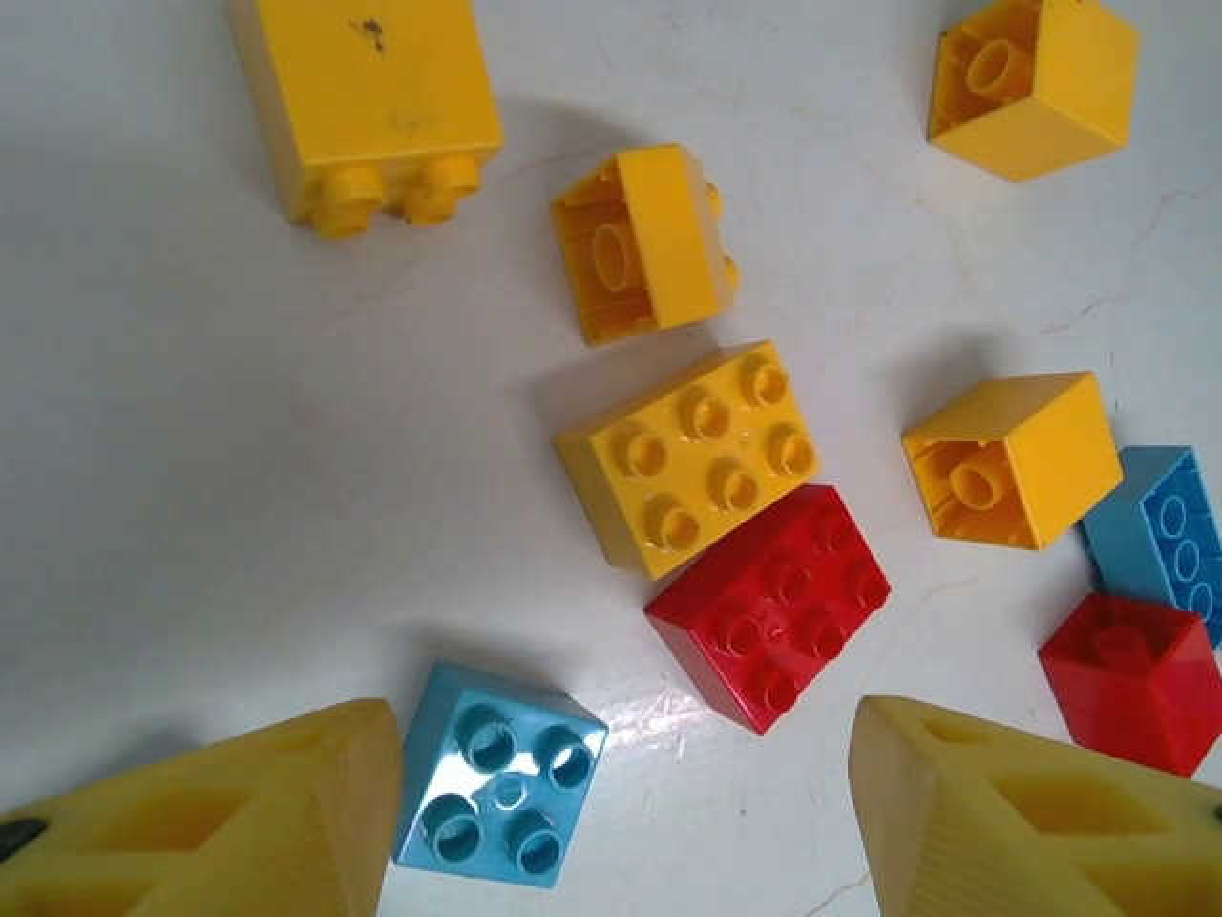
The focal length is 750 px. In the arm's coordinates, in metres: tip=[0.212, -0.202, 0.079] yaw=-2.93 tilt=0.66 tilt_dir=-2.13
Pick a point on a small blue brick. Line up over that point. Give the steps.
Small blue brick: pixel (501, 774)
Spot straight below the gripper: (469, 636)
Gap right in the image ≈ 0.000 m
Gap up in the image ≈ -0.020 m
Image right, in the arm's axes = (cos(yaw), sin(yaw)) = (cos(-2.93), sin(-2.93)) = (-0.978, -0.210)
Image up, in the arm's axes = (-sin(yaw), cos(yaw)) = (0.210, -0.978)
Move = gap right * image right + gap up * image up = 0.000 * (-0.978, -0.210) + (-0.020) * (0.210, -0.978) = (-0.004, 0.020) m
Goal = tip + move = (0.212, -0.202) + (-0.004, 0.020) = (0.208, -0.182) m
Length of the move = sqrt((-0.004)^2 + 0.020^2) = 0.02040 m
Lined up before moving (within 0.02 m)? 0.02040 >= 0.02, so no
